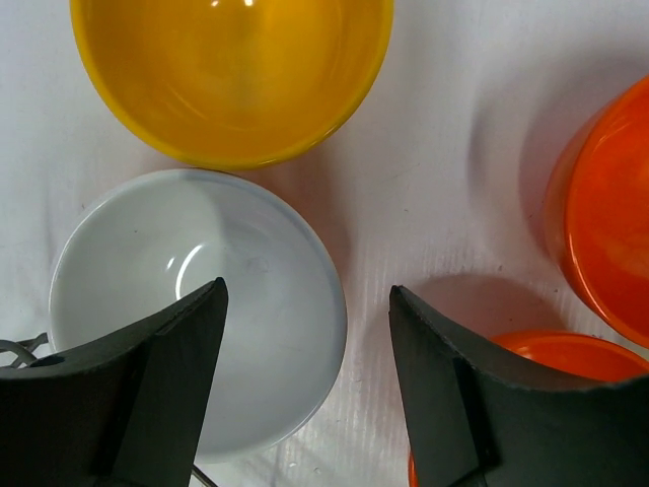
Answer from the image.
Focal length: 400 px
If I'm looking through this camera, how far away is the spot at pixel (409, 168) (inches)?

7.6 inches.

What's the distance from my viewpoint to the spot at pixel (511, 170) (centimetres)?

19.2 centimetres.

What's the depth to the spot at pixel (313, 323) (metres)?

0.171 metres.

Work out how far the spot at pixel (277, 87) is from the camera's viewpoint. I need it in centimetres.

17.1 centimetres.

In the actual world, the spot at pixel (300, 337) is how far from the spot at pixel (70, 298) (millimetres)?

96 millimetres.

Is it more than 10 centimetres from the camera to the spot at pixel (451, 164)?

Yes.

